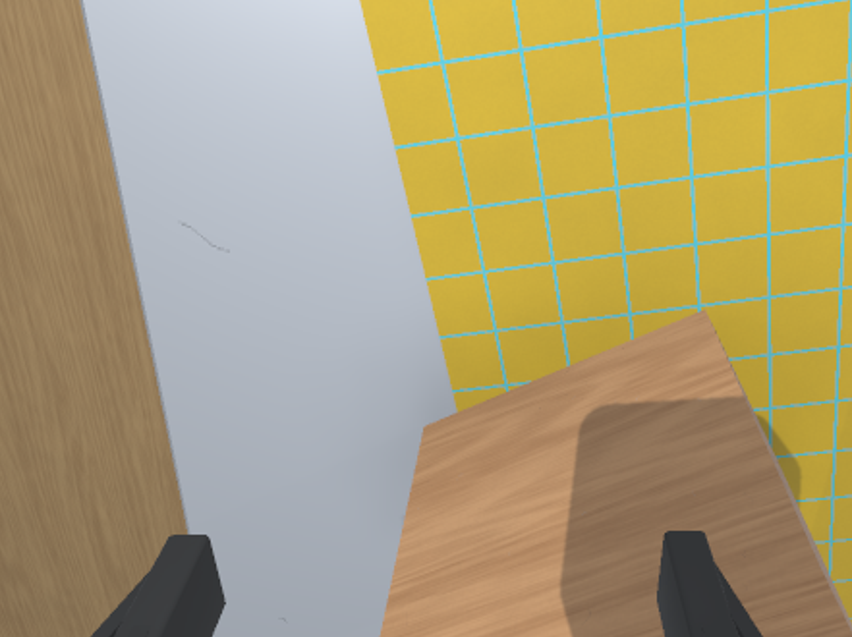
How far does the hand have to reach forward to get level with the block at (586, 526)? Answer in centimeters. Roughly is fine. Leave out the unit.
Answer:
3
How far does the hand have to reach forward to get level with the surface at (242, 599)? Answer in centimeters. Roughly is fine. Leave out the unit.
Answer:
9
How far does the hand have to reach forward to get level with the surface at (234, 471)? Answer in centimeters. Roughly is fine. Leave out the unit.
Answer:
9
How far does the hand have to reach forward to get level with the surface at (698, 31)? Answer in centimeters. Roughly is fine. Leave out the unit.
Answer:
9
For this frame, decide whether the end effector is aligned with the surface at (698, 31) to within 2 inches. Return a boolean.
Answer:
False
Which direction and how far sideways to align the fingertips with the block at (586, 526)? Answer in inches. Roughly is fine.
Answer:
right by 1
